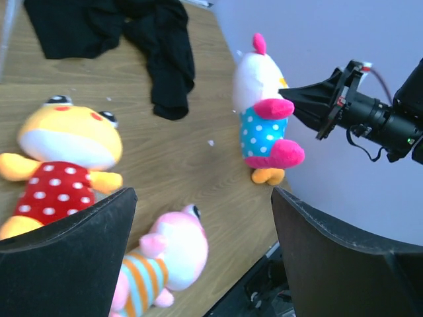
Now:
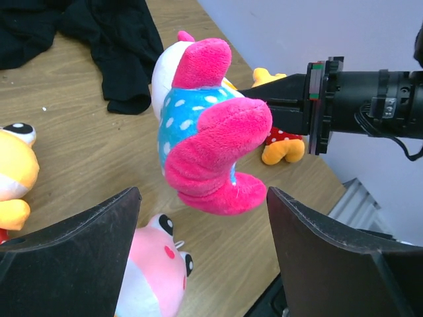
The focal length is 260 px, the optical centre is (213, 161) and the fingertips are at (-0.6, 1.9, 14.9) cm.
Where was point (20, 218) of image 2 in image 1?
[118, 185]
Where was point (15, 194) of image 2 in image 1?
[110, 167]
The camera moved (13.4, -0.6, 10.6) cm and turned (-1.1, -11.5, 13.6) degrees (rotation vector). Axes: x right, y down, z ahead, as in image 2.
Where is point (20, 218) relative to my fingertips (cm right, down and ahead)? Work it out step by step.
Same point in image 1: (118, 185)
Lens distortion: small
Without the rotation = (118, 185) rotated by (1.1, 11.5, -13.6) degrees = (181, 194)
Shift in x = 181 - 20 = 161 px
Pixels from centre = 181 - 213 = -32 px
Depth = (focal length × move right - pixels from centre × move ahead) / shift = (260 × 13.4 - (-32) × 10.6) / 161 = (3484 - (-339.2)) / 161 = 3823.2 / 161 = 23.7 cm
Right of the camera ≈ -17.8 cm
Down from the camera ≈ 5.3 cm
From the fingertips = (right, down, depth) - fingertips = (-17.8, 5.3, 23.7) - (-0.6, 1.9, 14.9) = (-17.2, 3.4, 8.8) cm
Between the fingers? no
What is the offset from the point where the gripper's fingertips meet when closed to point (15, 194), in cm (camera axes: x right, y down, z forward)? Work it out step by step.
Same point in image 1: (110, 167)
Lens distortion: small
Without the rotation = (110, 167) rotated by (1.1, 11.5, -13.6) degrees = (170, 179)
Shift in x = 170 - 15 = 155 px
Pixels from centre = 170 - 213 = -43 px
Depth = (focal length × move right - pixels from centre × move ahead) / shift = (260 × 13.4 - (-43) × 10.6) / 155 = (3484 - (-455.8)) / 155 = 3939.8 / 155 = 25.4 cm
Right of the camera ≈ -19.6 cm
Down from the camera ≈ 3.3 cm
From the fingertips = (right, down, depth) - fingertips = (-19.6, 3.3, 25.4) - (-0.6, 1.9, 14.9) = (-19.0, 1.4, 10.5) cm
Between the fingers? no
